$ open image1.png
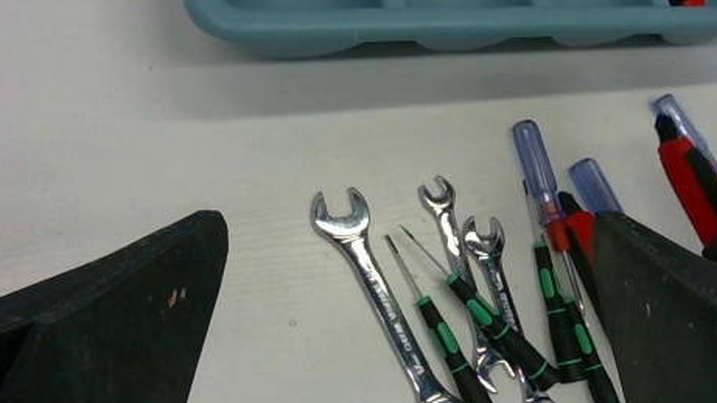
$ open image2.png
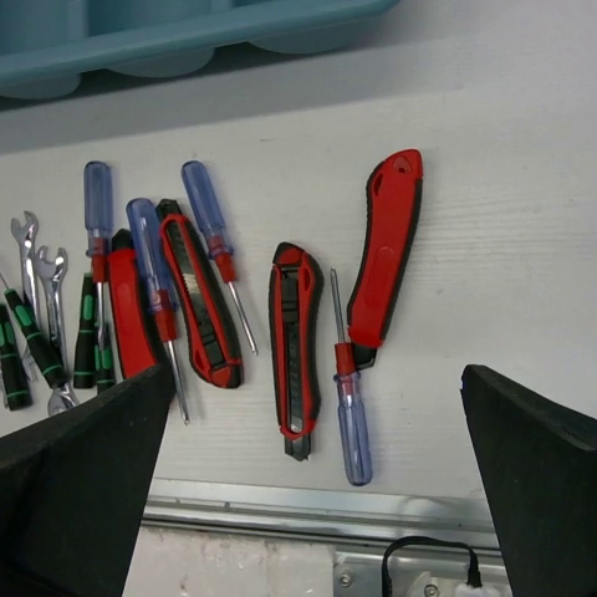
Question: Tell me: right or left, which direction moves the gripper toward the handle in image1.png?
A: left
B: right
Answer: B

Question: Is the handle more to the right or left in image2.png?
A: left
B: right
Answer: A

